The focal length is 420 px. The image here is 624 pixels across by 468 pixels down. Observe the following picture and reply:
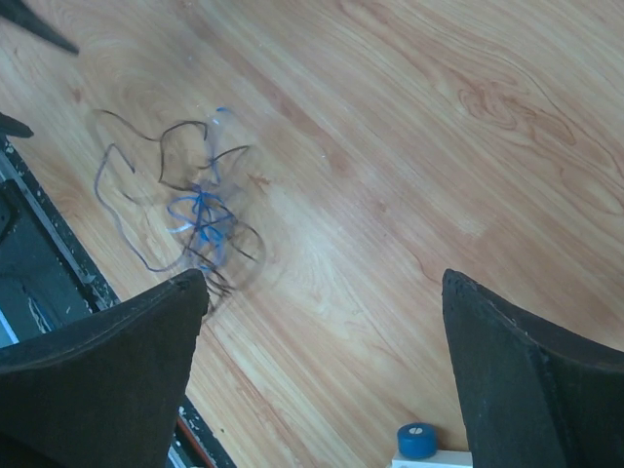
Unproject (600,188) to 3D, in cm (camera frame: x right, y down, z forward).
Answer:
(17.9, -2.8, 24.8)

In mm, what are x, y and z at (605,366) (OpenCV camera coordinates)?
(45, 20, 61)

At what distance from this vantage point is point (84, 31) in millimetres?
466

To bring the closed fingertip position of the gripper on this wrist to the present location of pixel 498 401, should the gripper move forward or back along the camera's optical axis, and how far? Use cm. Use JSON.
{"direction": "back", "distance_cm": 5.8}

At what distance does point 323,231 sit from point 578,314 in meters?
0.187

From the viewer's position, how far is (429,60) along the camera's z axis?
296 mm

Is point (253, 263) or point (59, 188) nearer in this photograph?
point (253, 263)

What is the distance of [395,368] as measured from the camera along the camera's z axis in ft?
1.019

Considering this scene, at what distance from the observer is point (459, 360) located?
0.121 meters

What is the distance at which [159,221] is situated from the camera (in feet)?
1.371

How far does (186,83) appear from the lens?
0.400 m

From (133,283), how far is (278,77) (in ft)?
0.826

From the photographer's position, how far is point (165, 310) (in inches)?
4.65

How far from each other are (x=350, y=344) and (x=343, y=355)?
0.011 meters

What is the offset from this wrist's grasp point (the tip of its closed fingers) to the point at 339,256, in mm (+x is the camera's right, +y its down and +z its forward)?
(20, 1, 181)

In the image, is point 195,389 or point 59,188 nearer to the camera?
point 195,389

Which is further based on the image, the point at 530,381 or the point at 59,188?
the point at 59,188

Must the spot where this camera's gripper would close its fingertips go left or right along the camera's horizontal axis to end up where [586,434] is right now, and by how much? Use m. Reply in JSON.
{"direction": "right", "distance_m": 0.037}

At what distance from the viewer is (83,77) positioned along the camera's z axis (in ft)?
1.533

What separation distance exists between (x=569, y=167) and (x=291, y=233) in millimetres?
209

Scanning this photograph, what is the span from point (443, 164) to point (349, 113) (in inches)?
3.31

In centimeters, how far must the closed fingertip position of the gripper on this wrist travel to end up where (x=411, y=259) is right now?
17.0

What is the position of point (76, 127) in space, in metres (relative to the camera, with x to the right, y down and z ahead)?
(-0.259, -0.118, 0.474)

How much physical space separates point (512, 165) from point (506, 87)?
0.053 meters

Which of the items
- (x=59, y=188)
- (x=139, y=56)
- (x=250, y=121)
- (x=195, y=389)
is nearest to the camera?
(x=250, y=121)

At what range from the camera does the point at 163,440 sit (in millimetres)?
117

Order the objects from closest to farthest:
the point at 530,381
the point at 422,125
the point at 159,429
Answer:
the point at 530,381
the point at 159,429
the point at 422,125
